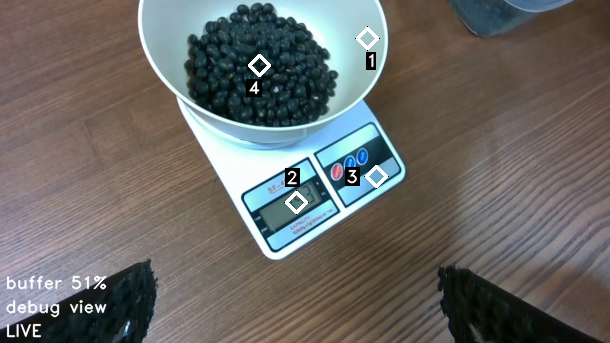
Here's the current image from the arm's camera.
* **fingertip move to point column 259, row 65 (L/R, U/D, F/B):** 36 millimetres to the left, 41 millimetres up and 183 millimetres forward
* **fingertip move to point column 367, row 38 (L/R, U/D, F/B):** 47 millimetres to the right, 60 millimetres up and 189 millimetres forward
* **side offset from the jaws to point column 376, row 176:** 64 millimetres to the right
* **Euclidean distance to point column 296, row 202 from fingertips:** 169 millimetres
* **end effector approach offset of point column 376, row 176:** 181 millimetres
